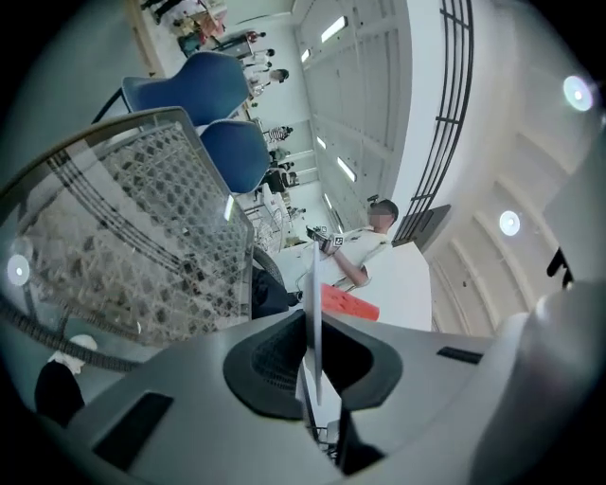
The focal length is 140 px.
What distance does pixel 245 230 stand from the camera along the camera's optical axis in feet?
2.11

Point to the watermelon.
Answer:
(347, 304)

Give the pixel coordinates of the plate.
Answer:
(313, 312)

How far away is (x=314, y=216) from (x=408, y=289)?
4.34 meters

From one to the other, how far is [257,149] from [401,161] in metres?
1.85

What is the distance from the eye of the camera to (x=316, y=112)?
164.23 inches

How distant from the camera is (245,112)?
3.39 meters

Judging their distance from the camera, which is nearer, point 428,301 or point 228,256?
point 228,256

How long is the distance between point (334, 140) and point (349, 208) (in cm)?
228.0

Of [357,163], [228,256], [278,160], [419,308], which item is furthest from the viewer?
[278,160]

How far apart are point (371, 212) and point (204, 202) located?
3.465 feet

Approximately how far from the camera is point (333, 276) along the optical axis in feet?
3.06

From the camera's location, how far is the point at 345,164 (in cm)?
338.8

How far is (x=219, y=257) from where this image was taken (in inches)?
15.99

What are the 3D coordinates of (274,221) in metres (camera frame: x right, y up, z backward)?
(-0.461, 0.274, -2.066)

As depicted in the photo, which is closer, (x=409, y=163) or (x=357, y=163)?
(x=409, y=163)

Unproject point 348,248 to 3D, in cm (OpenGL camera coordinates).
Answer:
(30.3, -6.2, -96.5)

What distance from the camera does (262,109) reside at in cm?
373.2

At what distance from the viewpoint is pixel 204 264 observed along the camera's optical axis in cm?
33.8
